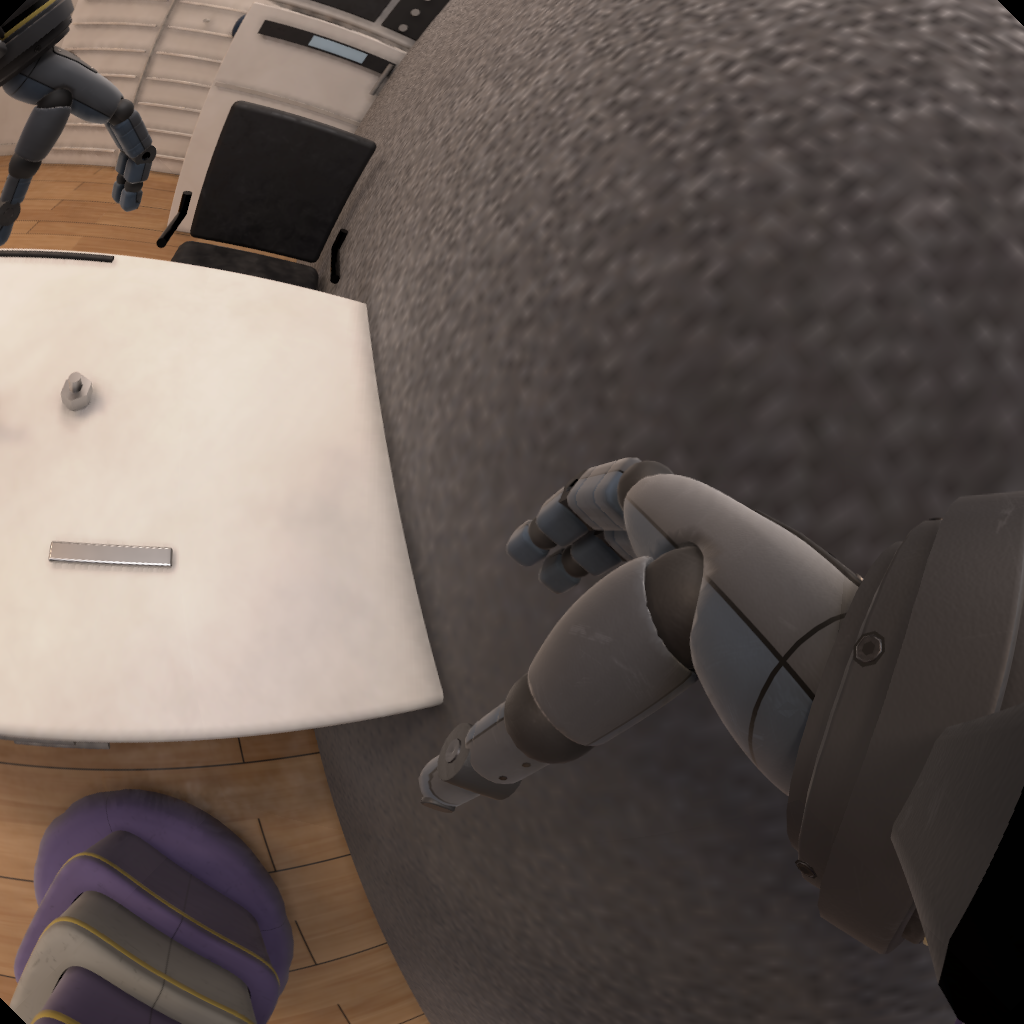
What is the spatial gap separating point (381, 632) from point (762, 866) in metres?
0.38

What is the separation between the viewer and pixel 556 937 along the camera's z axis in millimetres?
258

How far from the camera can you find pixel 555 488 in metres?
0.30

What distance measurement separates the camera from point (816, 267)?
16.2cm

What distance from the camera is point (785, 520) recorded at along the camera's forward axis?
0.18 m

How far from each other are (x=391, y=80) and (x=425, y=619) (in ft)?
6.58

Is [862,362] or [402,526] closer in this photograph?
[862,362]

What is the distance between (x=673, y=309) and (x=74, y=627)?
0.51 meters

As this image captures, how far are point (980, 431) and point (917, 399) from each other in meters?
0.04

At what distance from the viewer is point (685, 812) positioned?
0.663 feet

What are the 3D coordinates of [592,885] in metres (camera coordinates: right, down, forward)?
(0.064, 0.297, 0.242)

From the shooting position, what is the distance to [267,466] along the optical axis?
407 mm

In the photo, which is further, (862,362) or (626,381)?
(626,381)

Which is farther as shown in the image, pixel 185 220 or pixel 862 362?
pixel 185 220

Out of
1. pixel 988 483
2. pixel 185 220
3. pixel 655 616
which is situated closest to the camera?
pixel 655 616

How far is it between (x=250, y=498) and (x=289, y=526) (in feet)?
0.17

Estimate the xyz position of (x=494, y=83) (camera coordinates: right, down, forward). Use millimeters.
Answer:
(-27, -671, 424)

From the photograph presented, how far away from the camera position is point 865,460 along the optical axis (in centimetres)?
15.1

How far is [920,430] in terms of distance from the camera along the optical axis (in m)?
0.13

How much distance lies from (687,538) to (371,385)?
57.9cm

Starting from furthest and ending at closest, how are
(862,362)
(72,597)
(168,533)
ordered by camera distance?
(168,533) > (72,597) > (862,362)

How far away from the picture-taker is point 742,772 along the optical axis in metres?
0.18

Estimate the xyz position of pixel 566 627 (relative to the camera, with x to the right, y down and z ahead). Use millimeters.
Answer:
(10, 22, 79)
